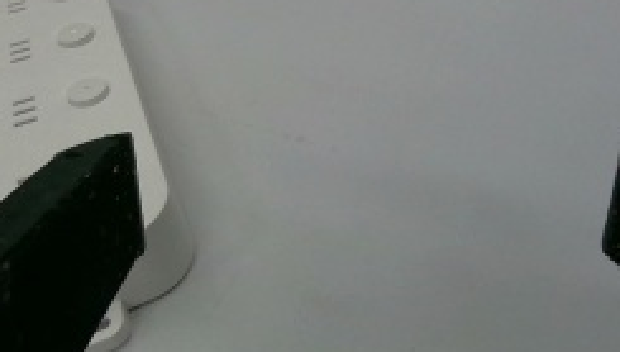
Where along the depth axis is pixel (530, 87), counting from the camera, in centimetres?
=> 23.4 cm
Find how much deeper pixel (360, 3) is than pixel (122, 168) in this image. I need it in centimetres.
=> 19.6 cm
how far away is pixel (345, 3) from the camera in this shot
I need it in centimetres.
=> 28.9 cm
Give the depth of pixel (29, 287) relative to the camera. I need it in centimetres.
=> 6.7 cm
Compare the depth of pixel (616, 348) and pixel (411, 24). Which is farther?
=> Pixel (411, 24)
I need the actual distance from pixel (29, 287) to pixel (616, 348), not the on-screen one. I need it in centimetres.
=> 15.3 cm
